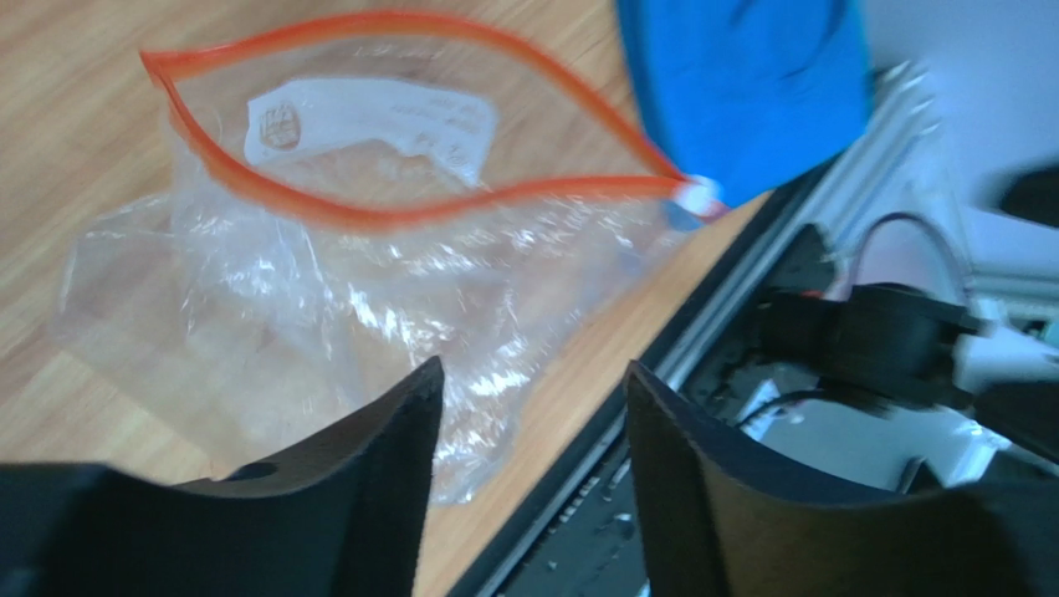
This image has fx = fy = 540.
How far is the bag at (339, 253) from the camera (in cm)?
29.4
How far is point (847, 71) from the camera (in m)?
0.437
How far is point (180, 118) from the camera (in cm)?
24.4
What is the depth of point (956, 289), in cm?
63.8
